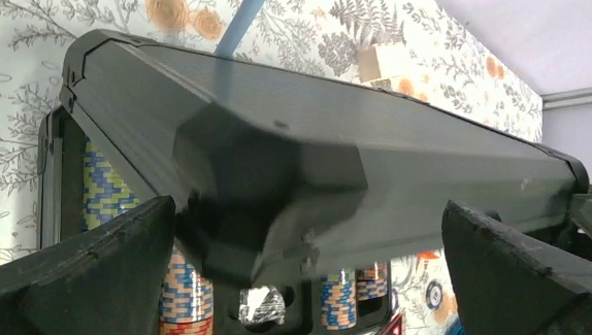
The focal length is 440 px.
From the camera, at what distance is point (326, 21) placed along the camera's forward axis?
521mm

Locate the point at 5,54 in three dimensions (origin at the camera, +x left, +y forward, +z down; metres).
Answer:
(0.199, 0.306, -0.078)

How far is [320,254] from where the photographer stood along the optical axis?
0.492 feet

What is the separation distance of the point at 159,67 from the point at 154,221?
8.1cm

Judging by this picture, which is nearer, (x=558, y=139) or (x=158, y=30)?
(x=158, y=30)

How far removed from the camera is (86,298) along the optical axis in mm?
93

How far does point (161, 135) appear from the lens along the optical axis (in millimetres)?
166

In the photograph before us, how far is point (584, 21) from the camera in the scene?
0.687 metres

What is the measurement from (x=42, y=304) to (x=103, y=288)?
0.072ft

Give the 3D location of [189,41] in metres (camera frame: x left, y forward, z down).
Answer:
(0.096, 0.400, -0.114)

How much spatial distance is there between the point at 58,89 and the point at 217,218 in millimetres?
255

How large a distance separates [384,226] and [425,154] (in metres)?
0.037

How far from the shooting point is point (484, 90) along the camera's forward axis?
2.567 ft

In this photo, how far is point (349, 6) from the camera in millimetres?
549

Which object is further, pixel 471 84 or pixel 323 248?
pixel 471 84

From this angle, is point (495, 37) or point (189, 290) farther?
point (495, 37)

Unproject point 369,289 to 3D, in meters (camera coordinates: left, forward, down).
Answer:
(-0.074, 0.445, 0.121)

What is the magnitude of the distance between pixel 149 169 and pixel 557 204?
0.277 m

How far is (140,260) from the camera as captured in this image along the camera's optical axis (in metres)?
0.121

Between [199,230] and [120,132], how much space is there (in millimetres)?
83

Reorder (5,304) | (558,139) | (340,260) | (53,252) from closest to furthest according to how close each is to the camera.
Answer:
(5,304) < (53,252) < (340,260) < (558,139)

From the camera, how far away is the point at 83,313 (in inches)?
3.63

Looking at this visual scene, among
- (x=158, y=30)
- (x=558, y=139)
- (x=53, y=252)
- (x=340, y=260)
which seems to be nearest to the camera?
(x=53, y=252)
